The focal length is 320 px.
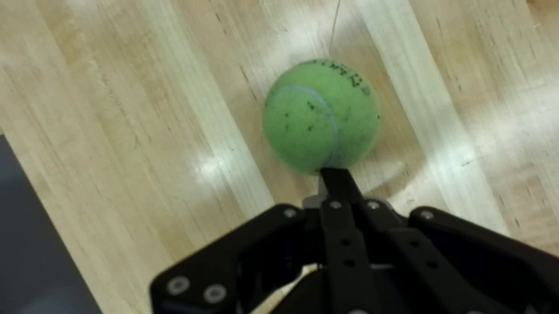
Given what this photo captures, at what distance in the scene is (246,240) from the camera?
0.101 meters

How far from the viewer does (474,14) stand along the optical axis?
18.6 cm

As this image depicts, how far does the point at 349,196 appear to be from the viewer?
0.445 feet

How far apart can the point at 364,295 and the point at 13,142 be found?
13.59 inches

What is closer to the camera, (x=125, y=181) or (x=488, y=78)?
(x=488, y=78)

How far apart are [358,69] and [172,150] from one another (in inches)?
6.01

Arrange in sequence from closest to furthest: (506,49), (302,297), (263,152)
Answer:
(302,297)
(506,49)
(263,152)

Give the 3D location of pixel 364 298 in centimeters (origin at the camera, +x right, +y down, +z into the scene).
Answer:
(1.9, 3.2, 7.2)

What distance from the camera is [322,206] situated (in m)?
0.125

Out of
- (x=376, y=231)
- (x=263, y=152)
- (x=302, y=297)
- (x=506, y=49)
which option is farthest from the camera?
(x=263, y=152)

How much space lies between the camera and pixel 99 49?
251 millimetres

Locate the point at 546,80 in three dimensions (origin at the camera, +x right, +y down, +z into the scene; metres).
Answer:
(0.152, -0.044, 0.184)

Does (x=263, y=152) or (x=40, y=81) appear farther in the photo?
(x=40, y=81)

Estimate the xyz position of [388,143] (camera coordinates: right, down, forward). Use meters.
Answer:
(0.072, -0.009, 0.212)

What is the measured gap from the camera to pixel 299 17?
21.0 centimetres

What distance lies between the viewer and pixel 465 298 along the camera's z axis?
72 millimetres

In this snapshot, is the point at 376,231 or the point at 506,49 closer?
the point at 376,231

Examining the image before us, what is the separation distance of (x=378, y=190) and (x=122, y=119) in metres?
0.206

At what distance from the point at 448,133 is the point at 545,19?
0.078 metres

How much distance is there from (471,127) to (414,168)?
0.136 ft

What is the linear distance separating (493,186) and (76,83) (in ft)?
1.040

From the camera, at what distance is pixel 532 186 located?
19.6cm

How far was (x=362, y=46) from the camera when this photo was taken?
0.204 metres
